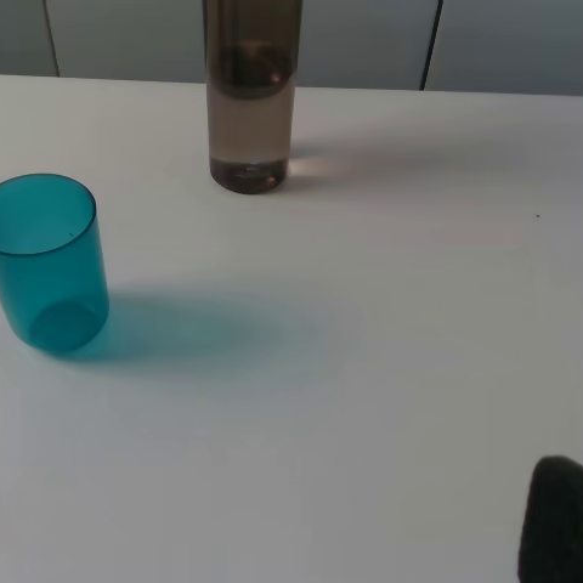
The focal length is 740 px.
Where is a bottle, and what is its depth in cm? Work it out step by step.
Position in the image: (249, 95)
Edge pixels: (207, 97), (293, 97)
Span in the image = 293 − 207 = 86 px
Physical span ≈ 6.1 cm
Distance from the camera = focal length × physical span ÷ span in the image = 740 × 6.1 ÷ 86 = 52.5 cm
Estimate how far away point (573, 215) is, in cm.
56.2
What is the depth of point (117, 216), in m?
0.552
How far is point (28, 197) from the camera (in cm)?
43.6
